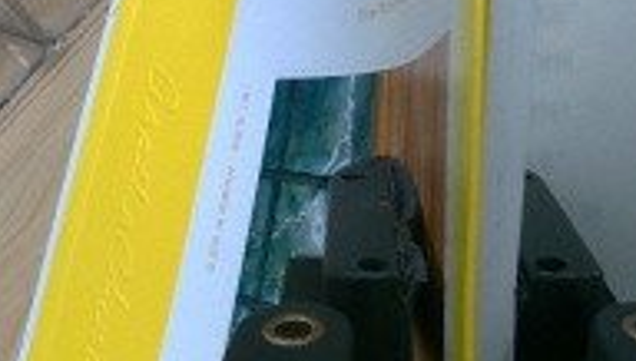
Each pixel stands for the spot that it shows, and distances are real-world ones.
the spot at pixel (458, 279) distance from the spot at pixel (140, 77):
11.9 cm
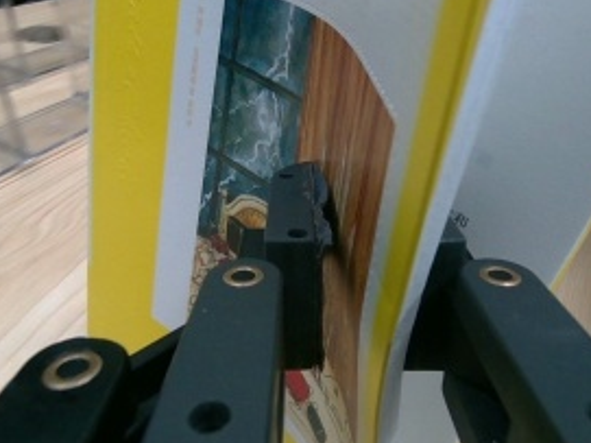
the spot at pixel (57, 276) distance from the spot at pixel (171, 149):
13.8 cm
